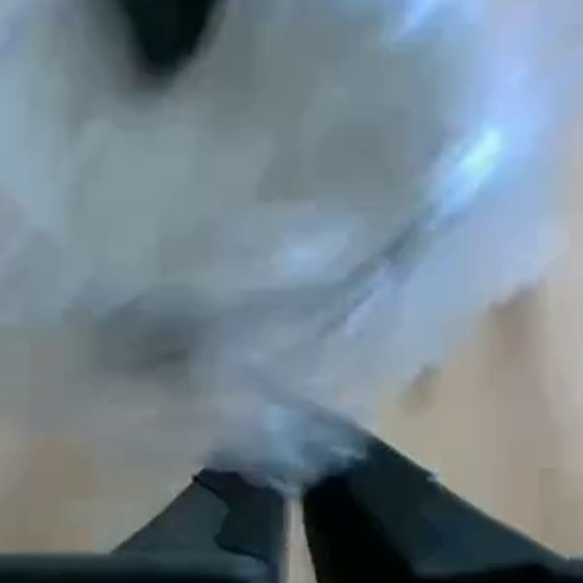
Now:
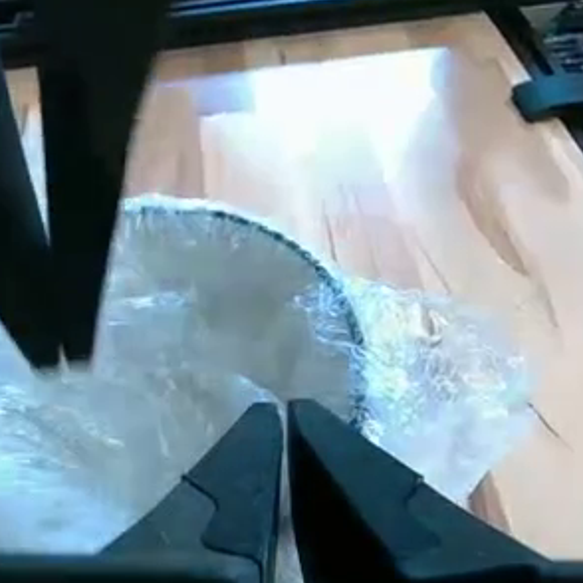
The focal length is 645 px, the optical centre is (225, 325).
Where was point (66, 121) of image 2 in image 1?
moved
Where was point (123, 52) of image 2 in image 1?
moved
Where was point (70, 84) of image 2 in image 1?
moved
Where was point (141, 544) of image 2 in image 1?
on the gripper
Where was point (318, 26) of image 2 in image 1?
out of view
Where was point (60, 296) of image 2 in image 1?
moved
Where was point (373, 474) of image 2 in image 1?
on the gripper
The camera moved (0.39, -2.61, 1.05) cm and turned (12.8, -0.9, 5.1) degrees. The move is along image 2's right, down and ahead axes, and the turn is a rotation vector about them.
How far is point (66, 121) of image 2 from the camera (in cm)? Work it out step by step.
Match in image 1: it moved, so can't triangulate
Depth ≈ 9.7 cm
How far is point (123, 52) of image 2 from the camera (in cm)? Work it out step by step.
Match in image 1: it moved, so can't triangulate
Depth ≈ 8.8 cm
